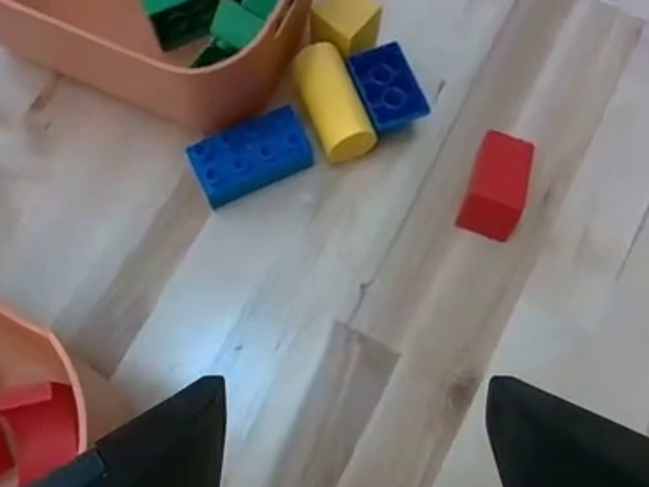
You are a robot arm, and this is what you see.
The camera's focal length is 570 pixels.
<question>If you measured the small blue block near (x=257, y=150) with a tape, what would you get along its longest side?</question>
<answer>6.3 cm</answer>
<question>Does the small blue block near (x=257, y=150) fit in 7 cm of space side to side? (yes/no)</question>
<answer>yes</answer>
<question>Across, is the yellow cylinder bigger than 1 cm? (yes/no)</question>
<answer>yes</answer>
